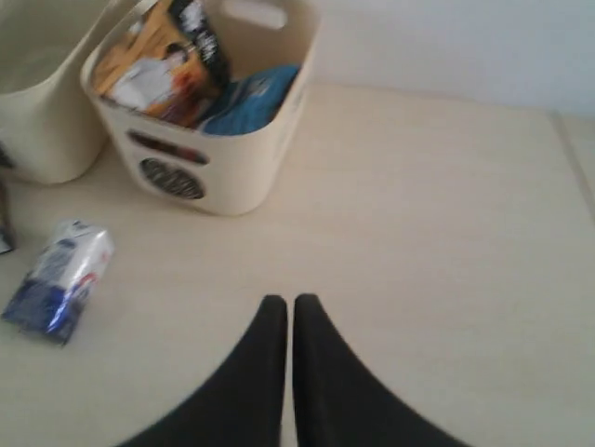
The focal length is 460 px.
The z-distance from the camera to the point at <143, 27> is 41.9 cm.
The range from the camera to the point at <337, 78> is 62.9 cm.
The estimated distance from the point at <382, 270> to the point at <143, 27> is 32.7 cm.
Given the point at <289, 107> and the point at <284, 351>, the farther one from the lens is the point at <289, 107>.
